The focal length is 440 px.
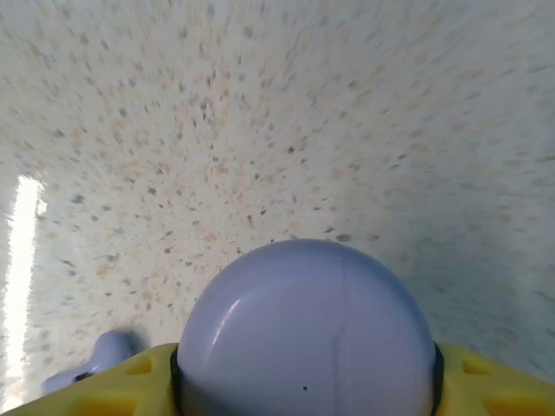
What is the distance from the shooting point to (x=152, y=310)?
0.170 m

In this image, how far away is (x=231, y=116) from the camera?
0.182 metres

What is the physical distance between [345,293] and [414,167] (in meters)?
0.116

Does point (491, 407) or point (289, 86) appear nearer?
point (491, 407)

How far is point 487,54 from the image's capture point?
0.187 metres

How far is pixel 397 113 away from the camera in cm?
18.3

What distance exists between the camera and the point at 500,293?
0.171 m

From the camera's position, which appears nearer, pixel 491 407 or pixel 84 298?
pixel 491 407

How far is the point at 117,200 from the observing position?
0.177 meters

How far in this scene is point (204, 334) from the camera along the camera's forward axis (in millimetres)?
79

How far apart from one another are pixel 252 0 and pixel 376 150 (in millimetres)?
84

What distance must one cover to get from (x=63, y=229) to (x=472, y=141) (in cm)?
16.8

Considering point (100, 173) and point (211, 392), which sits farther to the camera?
point (100, 173)

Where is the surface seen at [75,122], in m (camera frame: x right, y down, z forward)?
(-0.081, -0.034, 0.182)

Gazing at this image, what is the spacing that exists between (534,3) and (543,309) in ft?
0.441

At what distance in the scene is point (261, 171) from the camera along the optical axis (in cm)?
17.9

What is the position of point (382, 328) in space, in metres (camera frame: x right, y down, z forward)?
(0.019, 0.021, 0.077)
